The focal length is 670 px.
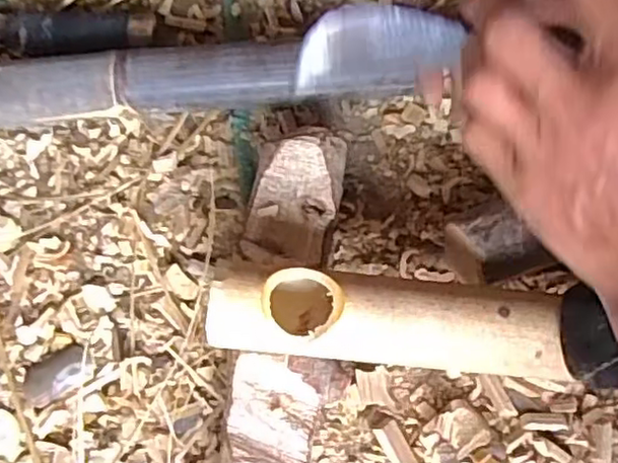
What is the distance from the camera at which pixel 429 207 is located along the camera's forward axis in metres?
0.606

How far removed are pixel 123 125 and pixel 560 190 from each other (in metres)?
0.436

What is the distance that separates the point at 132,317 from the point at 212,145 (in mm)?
175

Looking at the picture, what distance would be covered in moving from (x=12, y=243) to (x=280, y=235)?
0.790ft

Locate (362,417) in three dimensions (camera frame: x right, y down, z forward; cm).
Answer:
(4.5, 15.7, 54.3)

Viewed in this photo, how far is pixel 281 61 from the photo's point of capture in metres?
0.596

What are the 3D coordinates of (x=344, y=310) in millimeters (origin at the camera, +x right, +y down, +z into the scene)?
(25, 58, 471)

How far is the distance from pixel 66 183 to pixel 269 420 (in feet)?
0.961

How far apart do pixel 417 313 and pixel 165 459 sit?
0.790 feet

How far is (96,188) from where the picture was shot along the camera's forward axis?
0.611 metres

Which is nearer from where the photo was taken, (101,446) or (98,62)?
(101,446)

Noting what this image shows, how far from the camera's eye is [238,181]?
619 mm

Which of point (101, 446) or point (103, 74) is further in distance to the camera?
point (103, 74)

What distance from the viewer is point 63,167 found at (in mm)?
620

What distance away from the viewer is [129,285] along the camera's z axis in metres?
0.580

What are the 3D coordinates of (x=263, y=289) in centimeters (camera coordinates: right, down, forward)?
(-3.3, 4.3, 47.4)

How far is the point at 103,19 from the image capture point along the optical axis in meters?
0.634

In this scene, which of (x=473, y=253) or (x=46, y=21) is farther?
(x=46, y=21)

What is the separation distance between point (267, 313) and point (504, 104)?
23.0 centimetres

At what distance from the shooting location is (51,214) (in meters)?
0.601

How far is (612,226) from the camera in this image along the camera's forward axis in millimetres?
297
